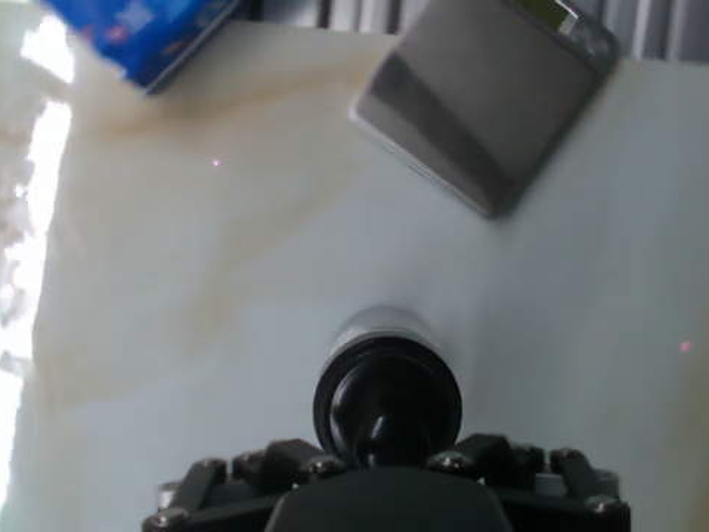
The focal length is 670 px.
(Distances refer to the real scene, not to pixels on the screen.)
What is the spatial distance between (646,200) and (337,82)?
0.636 feet

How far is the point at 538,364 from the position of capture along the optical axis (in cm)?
39.2

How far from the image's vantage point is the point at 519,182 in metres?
0.376

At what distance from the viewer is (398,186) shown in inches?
15.32

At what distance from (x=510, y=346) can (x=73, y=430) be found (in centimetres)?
26.1

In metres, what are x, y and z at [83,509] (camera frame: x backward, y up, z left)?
(-0.407, -0.143, 0.159)

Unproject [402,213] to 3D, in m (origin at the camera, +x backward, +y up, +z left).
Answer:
(-0.390, 0.031, -0.028)

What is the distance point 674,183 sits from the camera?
38.2 cm

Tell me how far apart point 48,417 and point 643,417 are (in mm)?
351

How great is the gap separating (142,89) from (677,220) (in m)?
0.314

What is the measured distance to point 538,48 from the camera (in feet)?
1.210

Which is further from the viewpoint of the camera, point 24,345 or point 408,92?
point 24,345

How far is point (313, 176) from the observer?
1.282ft

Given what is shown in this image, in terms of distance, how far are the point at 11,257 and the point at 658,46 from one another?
0.395 meters

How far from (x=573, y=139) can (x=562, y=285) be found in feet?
0.283

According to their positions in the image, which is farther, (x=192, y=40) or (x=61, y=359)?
(x=61, y=359)

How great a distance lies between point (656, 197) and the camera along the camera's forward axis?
0.383 meters

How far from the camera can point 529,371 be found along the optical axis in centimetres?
39.2

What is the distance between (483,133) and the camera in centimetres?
37.3

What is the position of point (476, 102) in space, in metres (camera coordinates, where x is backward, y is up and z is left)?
(-0.372, 0.092, -0.069)

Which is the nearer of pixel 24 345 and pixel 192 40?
pixel 192 40
